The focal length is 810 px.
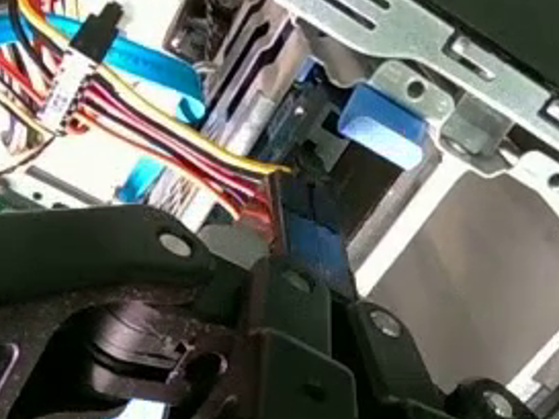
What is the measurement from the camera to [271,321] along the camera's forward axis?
107mm

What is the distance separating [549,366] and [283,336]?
100 millimetres

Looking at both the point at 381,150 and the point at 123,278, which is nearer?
the point at 123,278

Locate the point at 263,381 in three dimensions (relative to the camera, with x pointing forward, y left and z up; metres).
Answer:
(0.090, 0.002, -0.019)

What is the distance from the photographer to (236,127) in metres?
0.180

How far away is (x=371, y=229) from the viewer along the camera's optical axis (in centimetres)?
17.8

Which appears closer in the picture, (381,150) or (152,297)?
(152,297)

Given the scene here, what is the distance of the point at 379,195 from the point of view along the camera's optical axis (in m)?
0.175

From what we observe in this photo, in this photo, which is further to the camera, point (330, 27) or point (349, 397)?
point (330, 27)

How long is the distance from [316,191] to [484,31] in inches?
1.66

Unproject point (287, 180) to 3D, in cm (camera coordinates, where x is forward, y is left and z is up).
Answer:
(15.8, -0.1, 0.5)

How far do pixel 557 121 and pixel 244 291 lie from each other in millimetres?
71

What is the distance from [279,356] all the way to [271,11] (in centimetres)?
15.2

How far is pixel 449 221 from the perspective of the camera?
295 millimetres

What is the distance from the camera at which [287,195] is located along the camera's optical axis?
15.3cm

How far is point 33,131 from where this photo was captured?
30.0 cm

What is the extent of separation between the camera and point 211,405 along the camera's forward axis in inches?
3.93

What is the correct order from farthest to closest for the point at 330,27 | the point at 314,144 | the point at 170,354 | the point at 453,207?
the point at 453,207 → the point at 314,144 → the point at 330,27 → the point at 170,354

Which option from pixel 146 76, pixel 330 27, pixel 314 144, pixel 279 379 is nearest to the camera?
pixel 279 379

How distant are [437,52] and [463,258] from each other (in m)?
0.137

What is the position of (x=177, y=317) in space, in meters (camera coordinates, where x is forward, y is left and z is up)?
(0.109, 0.014, -0.015)

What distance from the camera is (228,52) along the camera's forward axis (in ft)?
0.830

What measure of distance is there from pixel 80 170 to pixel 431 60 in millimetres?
204
